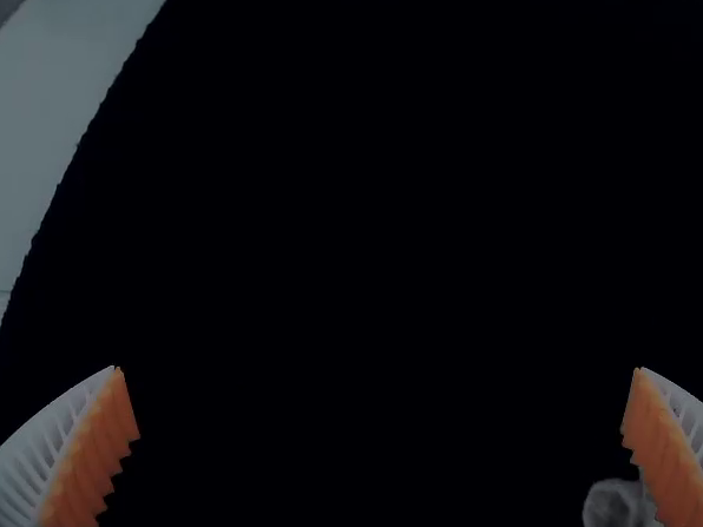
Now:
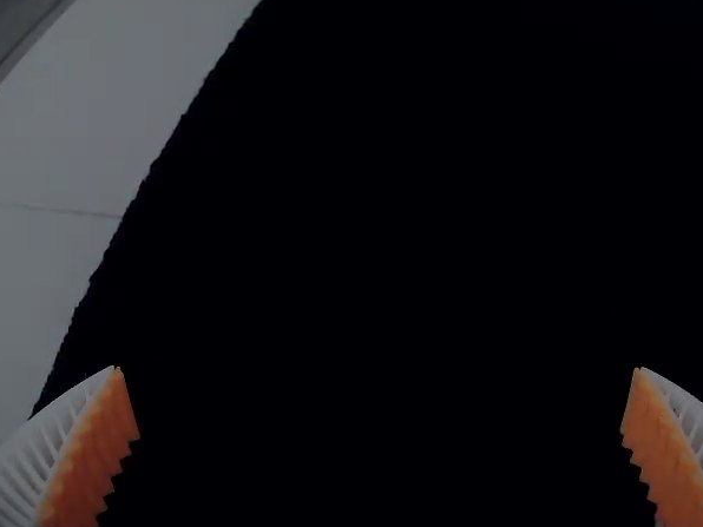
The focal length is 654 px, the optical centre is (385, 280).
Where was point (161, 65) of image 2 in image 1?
[44, 131]
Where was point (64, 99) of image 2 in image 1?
out of view
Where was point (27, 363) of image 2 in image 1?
out of view
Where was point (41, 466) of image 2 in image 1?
on the gripper
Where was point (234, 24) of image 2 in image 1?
[111, 80]
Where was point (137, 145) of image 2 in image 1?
[23, 217]
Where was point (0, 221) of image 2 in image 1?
out of view
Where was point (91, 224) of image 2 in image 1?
out of view
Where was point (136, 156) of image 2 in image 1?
[23, 228]
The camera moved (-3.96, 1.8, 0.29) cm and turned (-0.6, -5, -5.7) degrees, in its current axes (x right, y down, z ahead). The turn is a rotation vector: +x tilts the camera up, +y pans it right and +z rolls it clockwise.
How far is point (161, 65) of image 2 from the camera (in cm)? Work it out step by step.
In image 1: (44, 131)
Lens distortion: too large to triangulate
Depth by eye ≈ 40.9 cm
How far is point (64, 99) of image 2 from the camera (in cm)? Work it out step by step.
In image 1: out of view, so can't triangulate
Depth by eye ≈ 39.3 cm
